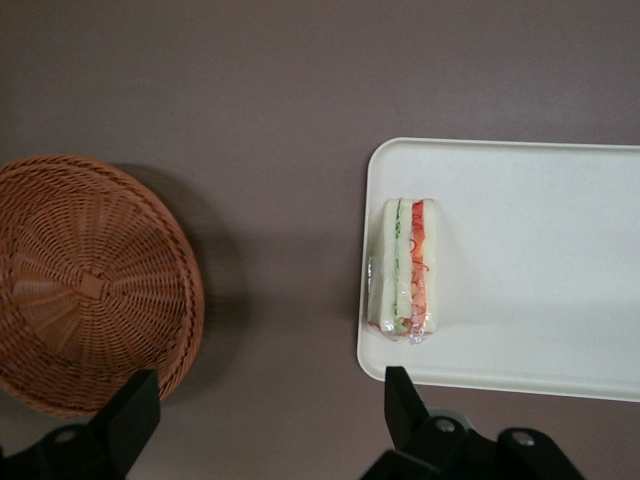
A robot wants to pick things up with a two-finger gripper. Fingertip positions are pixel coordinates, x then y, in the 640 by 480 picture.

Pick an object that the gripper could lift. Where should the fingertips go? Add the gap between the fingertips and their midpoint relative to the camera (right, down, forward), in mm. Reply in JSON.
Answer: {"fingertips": [[371, 278], [445, 292]], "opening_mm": 69, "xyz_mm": [78, 37, 356]}

